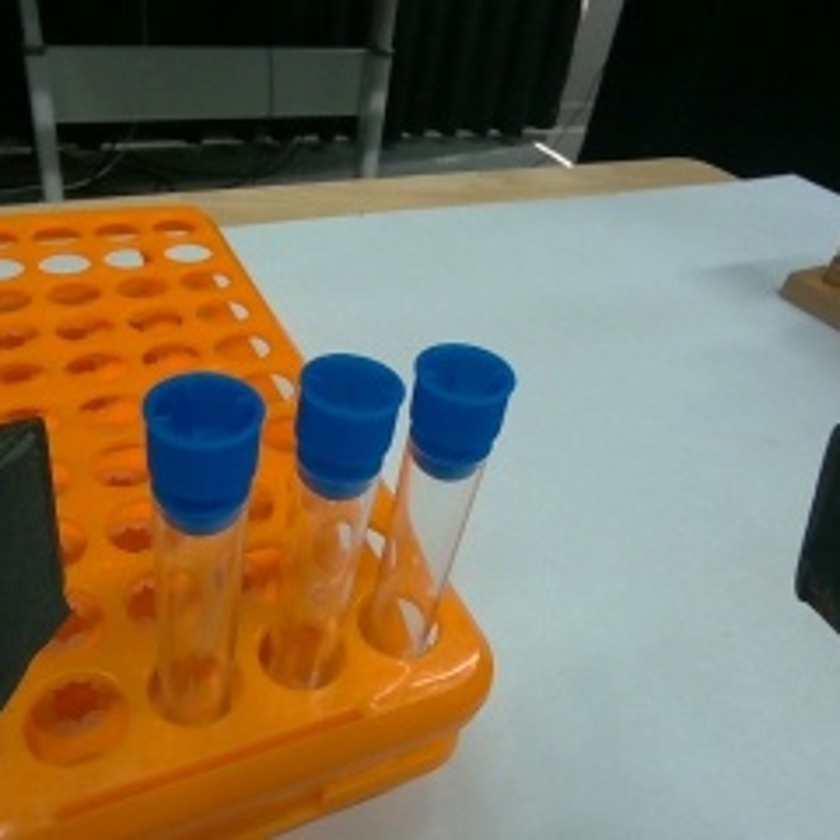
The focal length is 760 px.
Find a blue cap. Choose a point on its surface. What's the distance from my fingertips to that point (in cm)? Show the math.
Where the fingertips would meet: pixel (422, 471), depth ≈ 11.4 cm
Blue cap: pixel (204, 411), depth ≈ 10.5 cm
Ahead = object depth − fingertip depth = 10.5 − 11.4 = -0.9 cm
Right of the fingertips ≈ -3.1 cm
Down from the fingertips ≈ -0.9 cm
Distance = √(ahead² + right² + down²) = √((-0.9)² + (-3.1)² + (-0.9)²) = 3.4 cm
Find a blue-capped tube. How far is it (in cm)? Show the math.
Position in the image: (463, 376)
Edges: (396, 493), (471, 509)
Size in pixels = √((471 − 396)² + (509 − 493)²) = 77 px
True size ≈ 1.4 cm
Distance from the camera = focal length × true size ÷ size in pixels = 760 × 1.4 ÷ 77 = 13.8 cm
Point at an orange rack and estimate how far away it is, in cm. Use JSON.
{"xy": [33, 309], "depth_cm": 24.7}
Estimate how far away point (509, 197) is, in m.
0.560
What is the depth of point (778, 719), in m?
0.215
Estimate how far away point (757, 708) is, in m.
0.217
